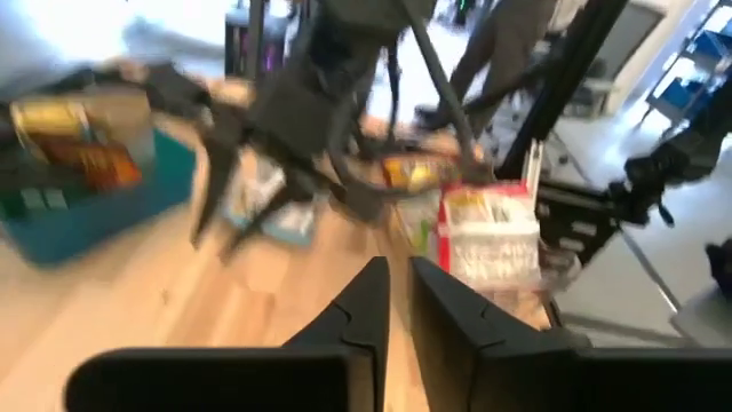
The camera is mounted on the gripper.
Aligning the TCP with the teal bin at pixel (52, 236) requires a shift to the left.
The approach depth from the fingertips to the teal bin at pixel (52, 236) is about 7.9 in.
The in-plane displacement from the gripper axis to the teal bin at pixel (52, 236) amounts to 11.5 in to the left and 3.1 in down.
